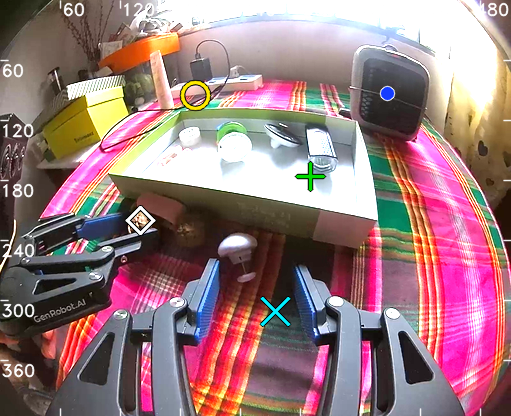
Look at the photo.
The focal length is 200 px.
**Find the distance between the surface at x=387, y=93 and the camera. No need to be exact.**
approx. 18 centimetres

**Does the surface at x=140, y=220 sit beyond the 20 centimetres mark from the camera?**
no

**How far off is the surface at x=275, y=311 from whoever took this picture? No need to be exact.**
approx. 11 centimetres

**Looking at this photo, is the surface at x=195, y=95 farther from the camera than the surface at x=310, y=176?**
yes

